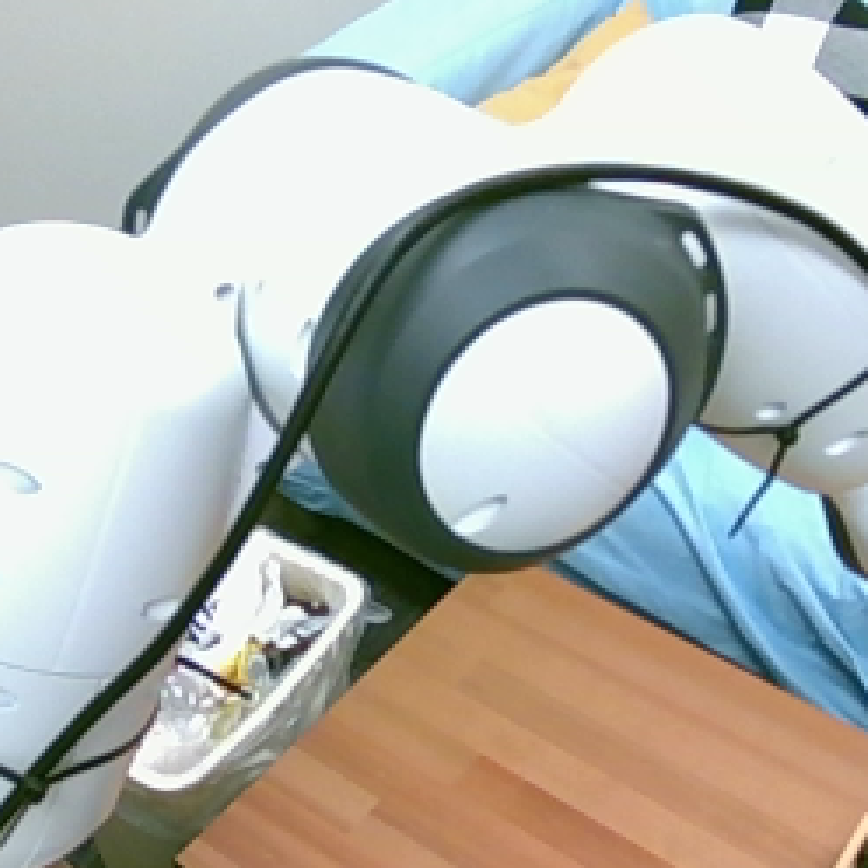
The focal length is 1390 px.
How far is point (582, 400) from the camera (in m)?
0.353
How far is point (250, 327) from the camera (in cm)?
40.3
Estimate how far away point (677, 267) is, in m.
0.383
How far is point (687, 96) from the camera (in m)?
0.407
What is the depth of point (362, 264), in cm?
35.3
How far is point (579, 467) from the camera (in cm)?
36.5
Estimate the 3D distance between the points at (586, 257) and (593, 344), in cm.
2.2
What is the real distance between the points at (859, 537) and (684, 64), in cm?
34.3
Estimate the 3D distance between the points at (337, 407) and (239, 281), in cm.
7.4
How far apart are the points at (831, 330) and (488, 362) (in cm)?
15.6
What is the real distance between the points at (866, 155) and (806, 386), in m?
0.073
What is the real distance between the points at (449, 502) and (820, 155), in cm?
16.7
